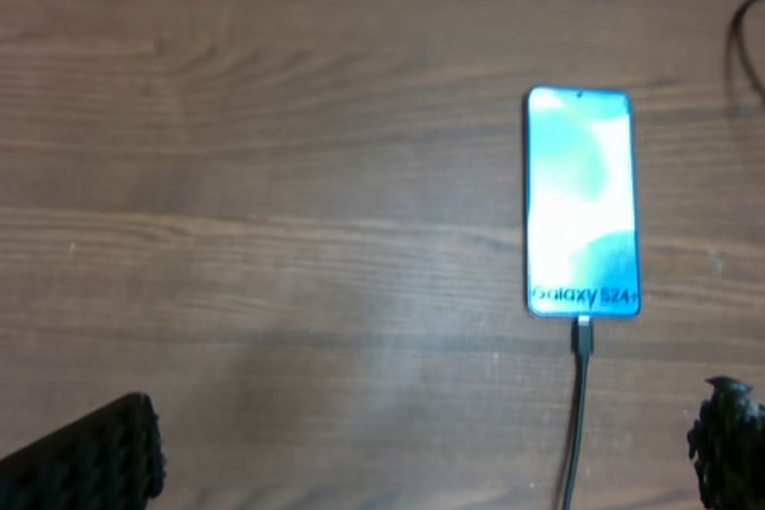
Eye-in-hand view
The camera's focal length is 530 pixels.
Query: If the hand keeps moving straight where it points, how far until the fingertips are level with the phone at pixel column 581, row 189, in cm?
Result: Something like 25.9 cm.
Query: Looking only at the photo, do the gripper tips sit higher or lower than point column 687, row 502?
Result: The gripper tips are higher in the photo.
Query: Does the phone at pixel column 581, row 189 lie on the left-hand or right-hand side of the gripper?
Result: Pretty sure it's right.
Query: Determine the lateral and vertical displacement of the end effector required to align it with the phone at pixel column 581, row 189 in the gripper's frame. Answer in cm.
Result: It's 11.3 cm to the right and 5.4 cm down.
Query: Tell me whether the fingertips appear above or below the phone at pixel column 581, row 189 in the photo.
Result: The fingertips appear below the phone at pixel column 581, row 189 in the photo.
